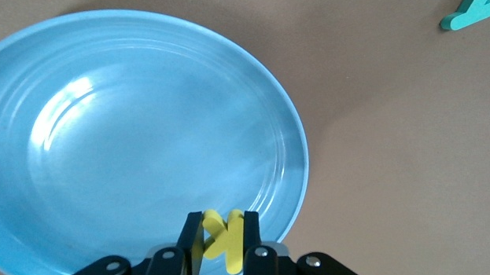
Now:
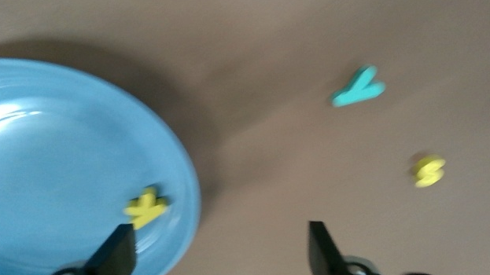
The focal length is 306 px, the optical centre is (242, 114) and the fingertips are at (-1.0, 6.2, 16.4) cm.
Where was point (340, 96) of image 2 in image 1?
[457, 17]
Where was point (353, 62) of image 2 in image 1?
out of view
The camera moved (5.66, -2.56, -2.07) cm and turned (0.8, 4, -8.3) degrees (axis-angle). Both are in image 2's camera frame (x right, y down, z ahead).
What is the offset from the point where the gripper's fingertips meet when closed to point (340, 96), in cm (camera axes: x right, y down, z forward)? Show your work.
In image 1: (457, 17)
Lens distortion: small
Corrected for the turn = (457, 17) rotated by (-0.8, -4, 8.3) degrees = (437, 55)
Disparity in x = 437 - 340 = 97 px
Pixels from centre = 437 - 242 = 195 px
Depth = (focal length * move right - pixels from centre * move ahead) / disparity = (306 * 5.66 - 195 * (-2.07)) / 97 = (1731.96 - (-403.65)) / 97 = 2135.61 / 97 = 22.0 cm
Right of the camera = (x - centre x) * depth / focal length = (340 - 242) * 22.0 / 306 = 7.0 cm
Down from the camera = (y - centre y) * depth / focal length = (96 - 114) * 22.0 / 306 = -1.3 cm
From the fingertips = (right, down, depth) - fingertips = (7.0, -1.3, 22.0) - (-1.0, 6.2, 16.4) = (8.0, -7.5, 5.6) cm
Would the fingertips close on that exact spot? no
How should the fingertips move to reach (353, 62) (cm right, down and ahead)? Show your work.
In image 1: out of view, so can't triangulate
Depth ≈ 21.3 cm
Right of the camera = (x - centre x) * depth / focal length = (353 - 242) * 21.3 / 306 = 7.7 cm
Down from the camera = (y - centre y) * depth / focal length = (62 - 114) * 21.3 / 306 = -3.6 cm
From the fingertips = (right, down, depth) - fingertips = (7.7, -3.6, 21.3) - (-1.0, 6.2, 16.4) = (8.7, -9.8, 4.9) cm
Would the fingertips close on that exact spot? no
